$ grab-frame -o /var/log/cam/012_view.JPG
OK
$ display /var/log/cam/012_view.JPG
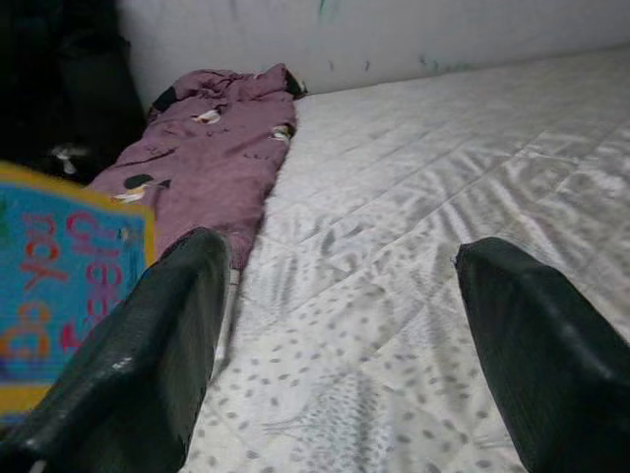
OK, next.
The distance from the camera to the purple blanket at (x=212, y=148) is 852 millimetres.
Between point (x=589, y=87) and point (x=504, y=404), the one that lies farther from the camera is point (x=589, y=87).
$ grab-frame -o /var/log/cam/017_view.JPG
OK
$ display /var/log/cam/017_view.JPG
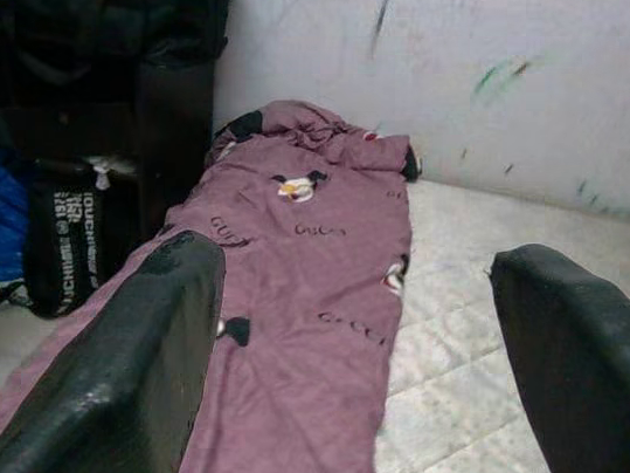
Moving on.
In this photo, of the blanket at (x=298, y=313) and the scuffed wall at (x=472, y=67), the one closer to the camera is the blanket.
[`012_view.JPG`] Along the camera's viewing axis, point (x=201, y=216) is 565 millimetres out.
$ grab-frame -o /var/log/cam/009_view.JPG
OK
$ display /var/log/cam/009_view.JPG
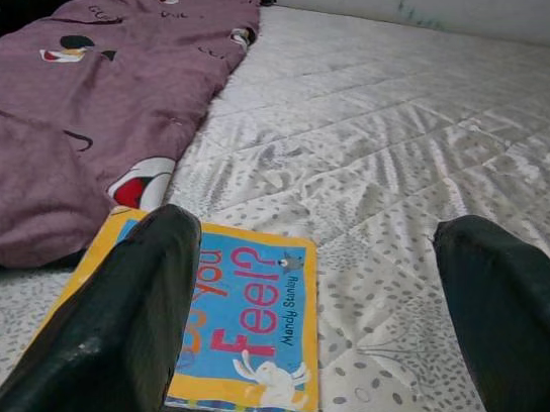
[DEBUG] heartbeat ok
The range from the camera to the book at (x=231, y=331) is 300 millimetres.
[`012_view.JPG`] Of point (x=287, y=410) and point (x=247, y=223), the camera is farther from point (x=247, y=223).
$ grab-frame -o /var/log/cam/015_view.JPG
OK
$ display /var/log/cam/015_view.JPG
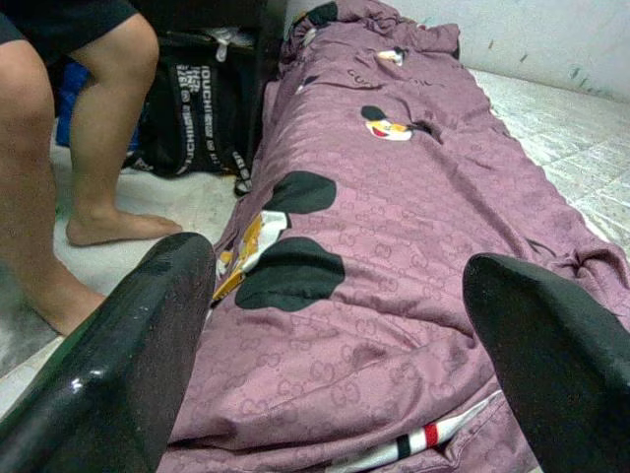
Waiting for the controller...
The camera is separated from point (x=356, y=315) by 305 millimetres.
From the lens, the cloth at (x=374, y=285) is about 325 millimetres away.
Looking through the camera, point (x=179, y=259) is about 84 millimetres away.
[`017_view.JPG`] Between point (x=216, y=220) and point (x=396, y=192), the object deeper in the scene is point (x=396, y=192).
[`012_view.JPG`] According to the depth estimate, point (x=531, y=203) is 511 millimetres from the camera.
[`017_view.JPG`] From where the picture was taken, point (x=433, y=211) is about 1073 millimetres away.
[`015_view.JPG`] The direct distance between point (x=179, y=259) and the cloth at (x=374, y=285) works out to 256 millimetres.
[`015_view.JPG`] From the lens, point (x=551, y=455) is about 71 millimetres away.
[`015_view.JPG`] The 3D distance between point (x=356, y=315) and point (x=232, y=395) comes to 110 millimetres.
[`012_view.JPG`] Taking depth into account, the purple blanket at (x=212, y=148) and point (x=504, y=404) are 840 millimetres apart.
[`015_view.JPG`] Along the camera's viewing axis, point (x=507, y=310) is 84 millimetres out.
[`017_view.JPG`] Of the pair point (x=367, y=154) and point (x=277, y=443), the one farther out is point (x=367, y=154).
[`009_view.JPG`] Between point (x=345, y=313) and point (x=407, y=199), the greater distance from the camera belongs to point (x=407, y=199).
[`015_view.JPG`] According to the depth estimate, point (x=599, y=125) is 1061 millimetres from the camera.
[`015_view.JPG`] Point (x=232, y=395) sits 238 millimetres from the camera.
